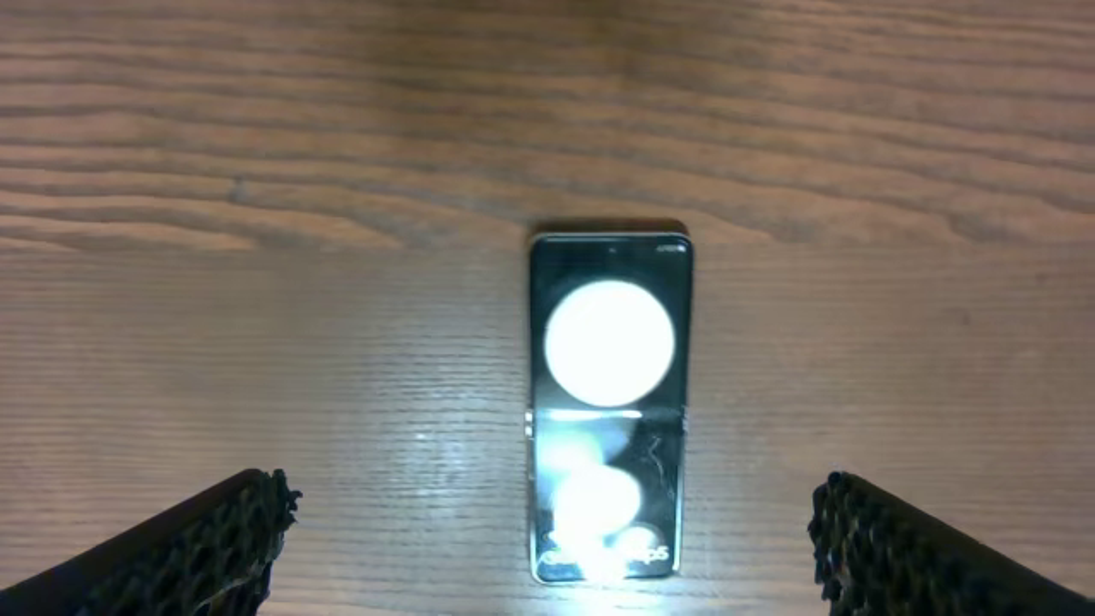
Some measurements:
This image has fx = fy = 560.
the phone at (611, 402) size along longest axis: 0.16 m
